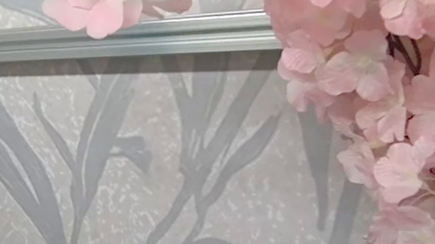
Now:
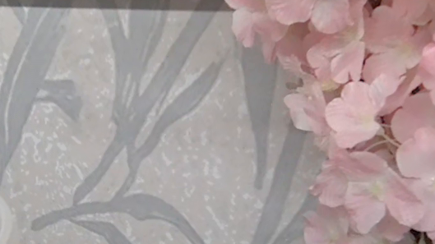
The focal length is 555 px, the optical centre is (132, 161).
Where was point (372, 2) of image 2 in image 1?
[412, 71]
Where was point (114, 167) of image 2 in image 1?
[183, 214]
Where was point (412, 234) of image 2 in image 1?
out of view
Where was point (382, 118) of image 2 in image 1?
[428, 171]
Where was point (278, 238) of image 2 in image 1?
out of view
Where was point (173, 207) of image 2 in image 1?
out of view
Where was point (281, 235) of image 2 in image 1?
out of view
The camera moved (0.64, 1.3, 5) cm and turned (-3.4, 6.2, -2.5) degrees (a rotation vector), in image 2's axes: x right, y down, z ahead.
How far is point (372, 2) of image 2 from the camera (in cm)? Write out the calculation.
Same point in image 1: (412, 71)
Lens distortion: small, but non-square pixels can throw off triangulation
Depth ≈ 26.9 cm
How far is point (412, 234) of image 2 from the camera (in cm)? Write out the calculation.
Same point in image 1: out of view, so can't triangulate
Depth ≈ 30.0 cm
